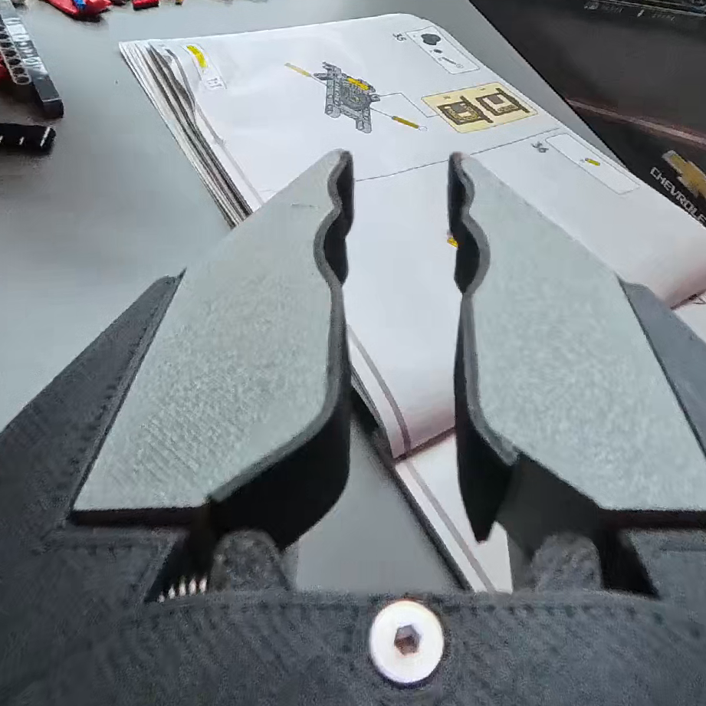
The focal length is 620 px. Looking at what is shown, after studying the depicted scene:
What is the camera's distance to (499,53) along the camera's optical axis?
1.236 feet

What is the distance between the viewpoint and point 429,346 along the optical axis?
0.720 ft

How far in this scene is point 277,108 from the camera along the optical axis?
11.59 inches

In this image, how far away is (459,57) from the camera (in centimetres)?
36.1

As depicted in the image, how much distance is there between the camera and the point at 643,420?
0.243ft

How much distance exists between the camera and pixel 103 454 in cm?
7.6

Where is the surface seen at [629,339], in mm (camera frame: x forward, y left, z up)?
(83, -38, 3)

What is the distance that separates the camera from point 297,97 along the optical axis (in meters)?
0.304

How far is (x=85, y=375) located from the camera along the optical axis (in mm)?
84

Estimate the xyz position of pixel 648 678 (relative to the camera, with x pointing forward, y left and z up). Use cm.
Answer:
(5.3, -2.3, -2.4)

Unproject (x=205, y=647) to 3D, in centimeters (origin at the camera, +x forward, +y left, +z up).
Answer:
(5.7, 1.1, -2.2)

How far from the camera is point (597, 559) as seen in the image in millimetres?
63
